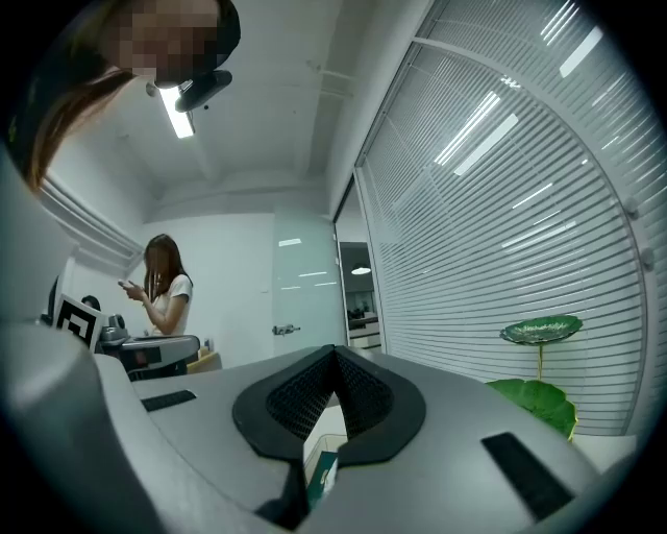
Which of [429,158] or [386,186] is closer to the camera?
[429,158]

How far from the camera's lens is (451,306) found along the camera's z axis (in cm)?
51.6

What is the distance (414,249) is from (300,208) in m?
2.02

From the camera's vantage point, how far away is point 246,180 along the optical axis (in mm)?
2180

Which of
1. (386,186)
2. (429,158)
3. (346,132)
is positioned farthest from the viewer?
(346,132)

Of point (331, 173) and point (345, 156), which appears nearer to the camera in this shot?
point (345, 156)

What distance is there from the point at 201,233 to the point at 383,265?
2.26 meters

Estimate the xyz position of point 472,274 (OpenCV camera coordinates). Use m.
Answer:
(0.470, 0.028, 0.437)

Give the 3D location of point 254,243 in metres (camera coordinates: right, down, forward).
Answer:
(-1.025, -0.294, 1.876)

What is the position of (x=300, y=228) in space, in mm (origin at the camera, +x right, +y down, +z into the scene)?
(-448, -491, 2000)

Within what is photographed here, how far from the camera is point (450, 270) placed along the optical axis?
1.732 feet

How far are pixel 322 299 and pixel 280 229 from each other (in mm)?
1023

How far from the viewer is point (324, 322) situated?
1779 millimetres

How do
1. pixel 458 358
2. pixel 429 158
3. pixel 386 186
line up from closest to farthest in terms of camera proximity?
pixel 458 358 < pixel 429 158 < pixel 386 186

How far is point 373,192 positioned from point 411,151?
437 millimetres

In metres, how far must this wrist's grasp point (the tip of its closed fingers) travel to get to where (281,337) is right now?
1.32

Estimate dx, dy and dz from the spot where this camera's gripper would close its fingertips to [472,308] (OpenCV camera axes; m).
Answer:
(0.479, 0.090, 0.323)

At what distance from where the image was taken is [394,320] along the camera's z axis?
86.1cm

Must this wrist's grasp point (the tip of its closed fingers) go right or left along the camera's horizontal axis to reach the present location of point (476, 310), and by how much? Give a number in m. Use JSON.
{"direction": "right", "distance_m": 0.485}

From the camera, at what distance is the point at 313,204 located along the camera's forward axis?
2398 millimetres

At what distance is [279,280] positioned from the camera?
69.29 inches

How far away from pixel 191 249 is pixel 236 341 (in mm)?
1312

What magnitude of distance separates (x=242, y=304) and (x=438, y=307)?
6.167 feet

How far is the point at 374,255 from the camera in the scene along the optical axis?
1062 millimetres

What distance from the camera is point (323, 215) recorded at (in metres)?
2.15

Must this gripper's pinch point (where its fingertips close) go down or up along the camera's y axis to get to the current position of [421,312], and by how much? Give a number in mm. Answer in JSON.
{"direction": "down", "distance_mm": 162}

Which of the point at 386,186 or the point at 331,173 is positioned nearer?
the point at 386,186
